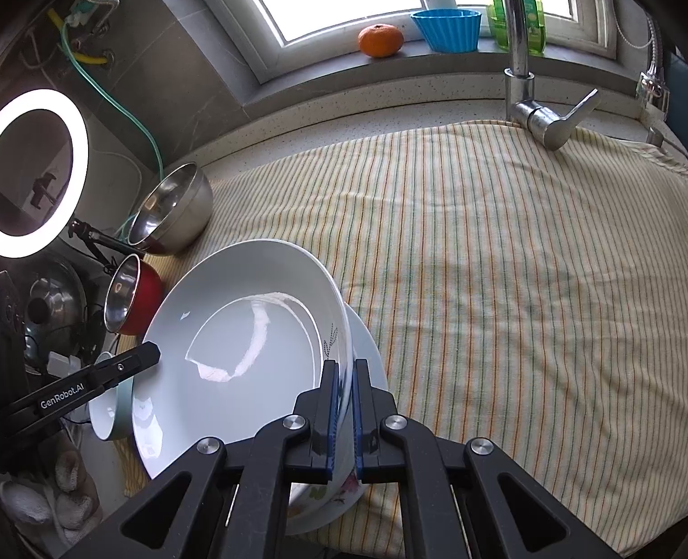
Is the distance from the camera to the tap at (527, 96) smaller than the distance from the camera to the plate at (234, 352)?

no

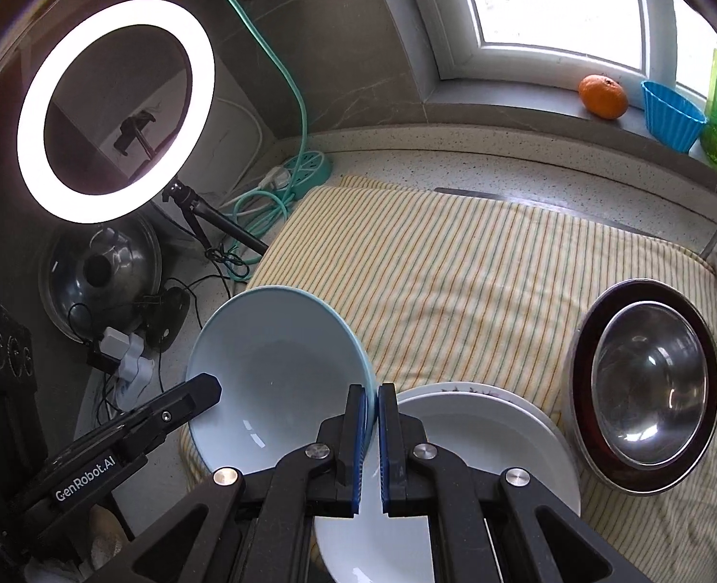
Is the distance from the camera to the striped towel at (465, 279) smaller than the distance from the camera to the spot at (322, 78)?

yes

